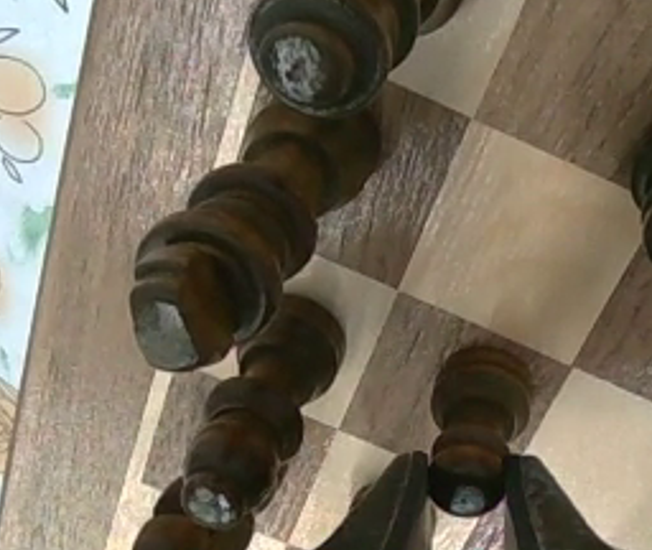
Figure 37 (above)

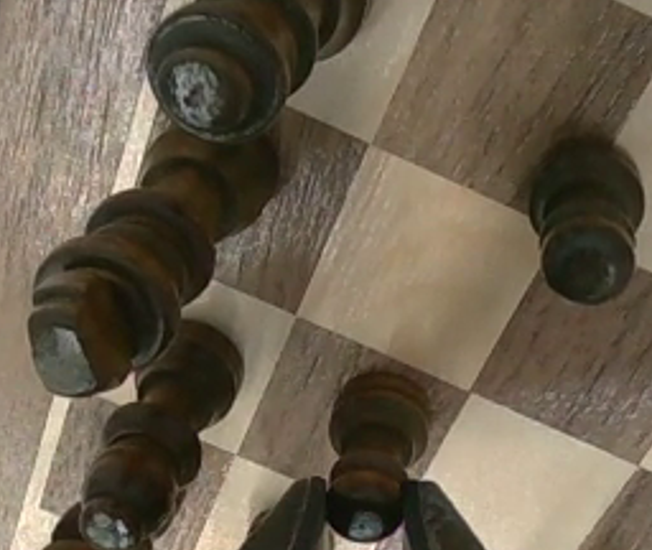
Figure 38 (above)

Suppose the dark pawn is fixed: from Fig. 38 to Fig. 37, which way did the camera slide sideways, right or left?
left

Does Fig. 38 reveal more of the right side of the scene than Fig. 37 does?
yes

